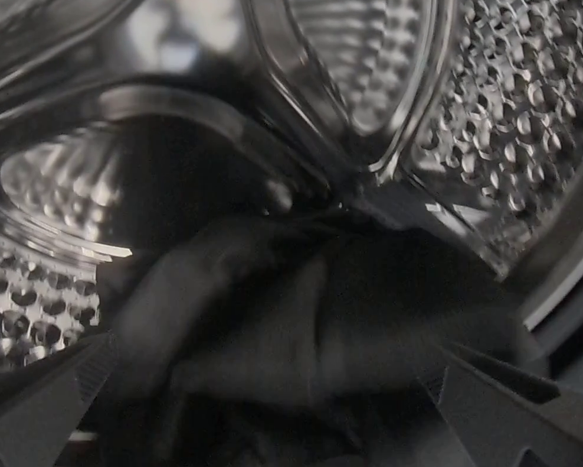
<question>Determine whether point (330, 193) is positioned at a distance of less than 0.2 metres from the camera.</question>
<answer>no</answer>
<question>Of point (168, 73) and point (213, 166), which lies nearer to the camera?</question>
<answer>point (168, 73)</answer>
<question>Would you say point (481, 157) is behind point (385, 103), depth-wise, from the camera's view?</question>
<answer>no</answer>
